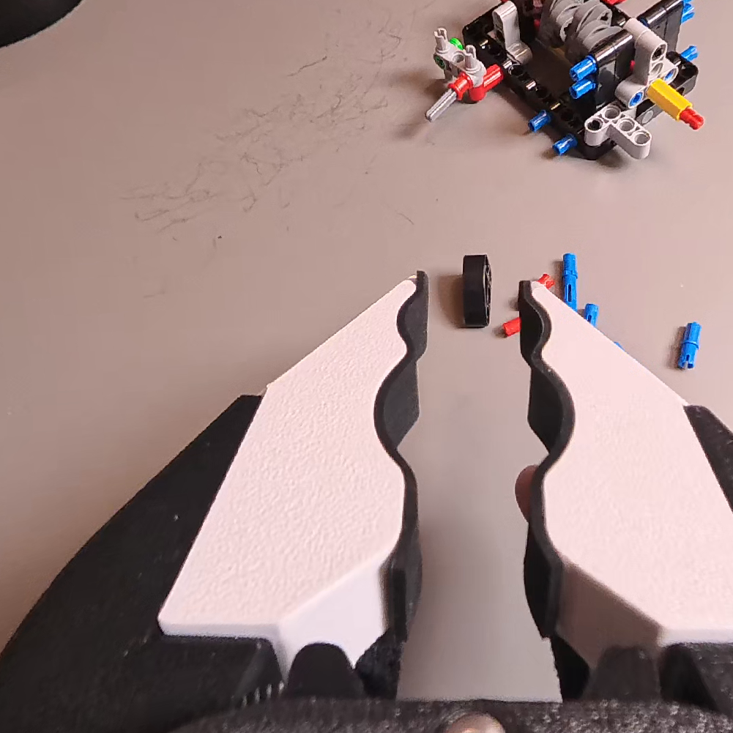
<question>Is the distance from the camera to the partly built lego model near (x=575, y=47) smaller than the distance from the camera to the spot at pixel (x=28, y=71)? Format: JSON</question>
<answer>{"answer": true}</answer>
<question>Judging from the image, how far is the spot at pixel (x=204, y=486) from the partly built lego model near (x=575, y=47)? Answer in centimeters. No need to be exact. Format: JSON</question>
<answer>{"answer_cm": 21}</answer>
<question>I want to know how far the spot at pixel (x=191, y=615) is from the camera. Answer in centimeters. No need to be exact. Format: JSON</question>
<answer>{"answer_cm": 7}</answer>
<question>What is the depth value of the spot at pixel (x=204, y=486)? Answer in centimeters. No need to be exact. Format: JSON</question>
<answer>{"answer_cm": 9}</answer>
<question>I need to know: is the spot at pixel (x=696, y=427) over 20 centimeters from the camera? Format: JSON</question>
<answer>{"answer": false}</answer>
